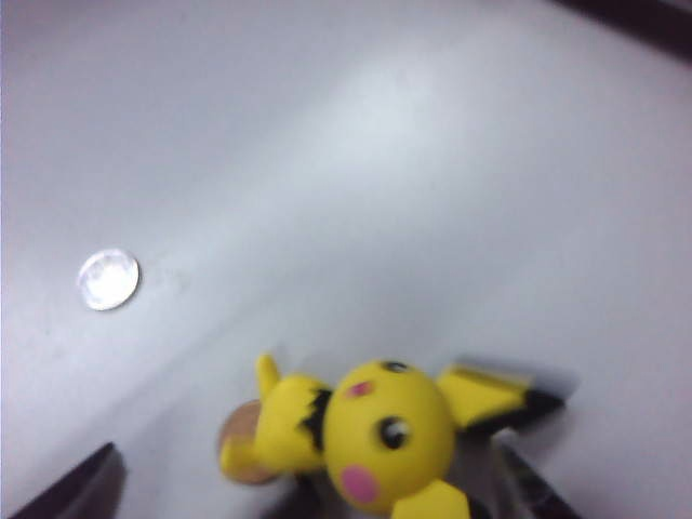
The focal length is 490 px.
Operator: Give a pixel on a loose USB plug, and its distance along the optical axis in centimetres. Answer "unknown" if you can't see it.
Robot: unknown
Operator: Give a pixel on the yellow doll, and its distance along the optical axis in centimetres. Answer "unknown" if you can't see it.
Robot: (373, 434), 9.8 centimetres
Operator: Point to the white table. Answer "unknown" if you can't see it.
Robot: (357, 162)
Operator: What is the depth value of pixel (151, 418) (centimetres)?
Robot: Around 13.5 centimetres.
